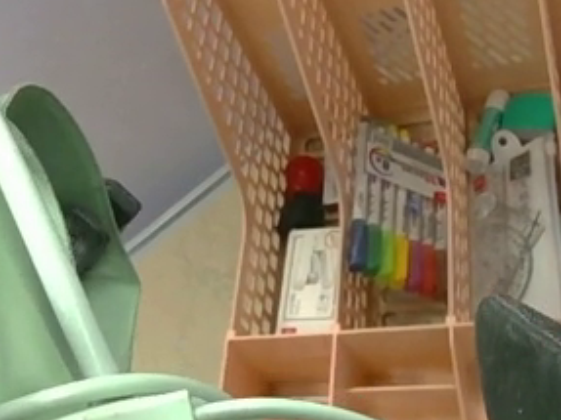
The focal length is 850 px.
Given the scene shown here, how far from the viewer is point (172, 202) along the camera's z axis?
87.5 centimetres

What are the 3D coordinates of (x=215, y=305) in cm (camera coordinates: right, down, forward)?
(-5.9, 8.5, 75.4)

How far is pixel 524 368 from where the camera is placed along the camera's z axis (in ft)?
0.418

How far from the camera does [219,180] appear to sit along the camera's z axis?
861 millimetres

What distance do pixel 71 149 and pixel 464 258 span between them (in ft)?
1.476

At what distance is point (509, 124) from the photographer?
71.7 centimetres

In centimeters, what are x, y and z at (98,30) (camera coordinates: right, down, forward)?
(-15.8, -15.5, 72.6)

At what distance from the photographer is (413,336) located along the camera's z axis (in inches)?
22.80

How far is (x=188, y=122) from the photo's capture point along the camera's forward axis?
0.837m

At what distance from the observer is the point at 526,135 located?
0.699 m

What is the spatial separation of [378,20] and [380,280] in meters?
0.211

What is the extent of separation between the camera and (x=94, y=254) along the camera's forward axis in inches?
9.98

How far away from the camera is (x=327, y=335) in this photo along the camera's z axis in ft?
1.952

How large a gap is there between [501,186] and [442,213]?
2.03 inches

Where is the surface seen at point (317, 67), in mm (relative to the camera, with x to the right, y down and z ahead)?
(26, -104, 629)
